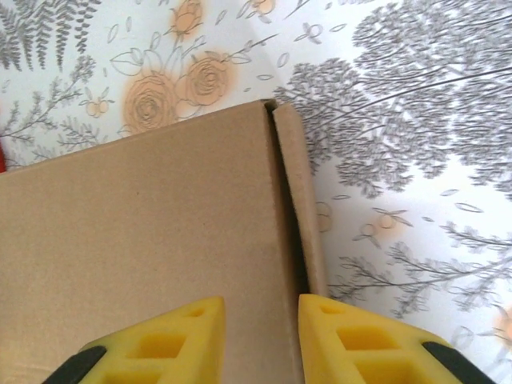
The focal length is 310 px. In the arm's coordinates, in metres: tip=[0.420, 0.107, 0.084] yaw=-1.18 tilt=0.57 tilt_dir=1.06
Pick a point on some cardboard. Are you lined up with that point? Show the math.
Cardboard: at (123, 231)
Going straight down, the gripper lands at: (285, 288)
Gap right in the image ~ -0.077 m
Gap up in the image ~ 0.019 m
Image right, in the arm's axes = (cos(yaw), sin(yaw)) = (cos(-1.18), sin(-1.18)) = (0.381, -0.925)
Image up, in the arm's axes = (-sin(yaw), cos(yaw)) = (0.925, 0.381)
Move = gap right * image right + gap up * image up = -0.077 * (0.381, -0.925) + 0.019 * (0.925, 0.381) = (-0.012, 0.078) m
New position = tip + move = (0.420, 0.107) + (-0.012, 0.078) = (0.408, 0.185) m
Length of the move = sqrt((-0.012)**2 + 0.078**2) = 0.079 m
Lined up (within 0.02 m)? 0.079 >= 0.02, so no
